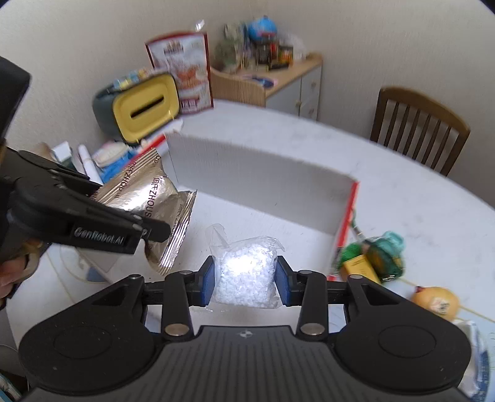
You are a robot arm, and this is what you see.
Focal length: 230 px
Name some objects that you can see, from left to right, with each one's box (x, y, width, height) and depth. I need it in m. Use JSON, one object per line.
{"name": "white storage box", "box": [80, 134, 277, 197], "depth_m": 0.301}
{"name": "yellow and green container", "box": [93, 73, 86, 72], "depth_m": 0.441}
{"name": "red and white bag", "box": [146, 32, 67, 82], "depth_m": 0.474}
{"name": "wooden cabinet", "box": [211, 53, 111, 67], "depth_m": 0.766}
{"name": "blue ball", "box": [248, 15, 29, 26], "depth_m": 0.816}
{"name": "yellow box", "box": [340, 255, 41, 29], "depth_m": 0.248}

